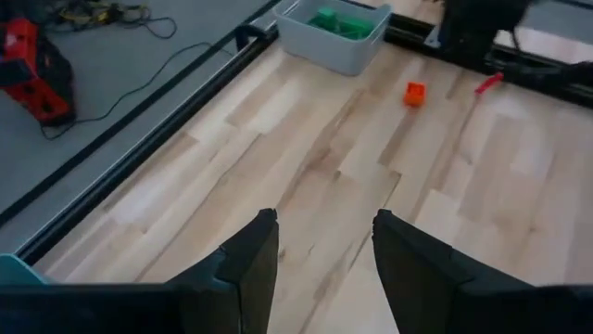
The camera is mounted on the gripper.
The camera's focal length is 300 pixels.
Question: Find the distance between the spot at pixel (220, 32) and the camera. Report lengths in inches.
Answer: 82.0 in.

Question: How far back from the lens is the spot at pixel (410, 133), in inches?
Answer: 19.3 in.

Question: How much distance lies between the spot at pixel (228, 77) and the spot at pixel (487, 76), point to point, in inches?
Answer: 19.1 in.

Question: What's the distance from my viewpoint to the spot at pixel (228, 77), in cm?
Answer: 57.3 cm.

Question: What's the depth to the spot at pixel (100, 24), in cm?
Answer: 222.4 cm.

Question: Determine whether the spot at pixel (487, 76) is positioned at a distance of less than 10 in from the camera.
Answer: No.

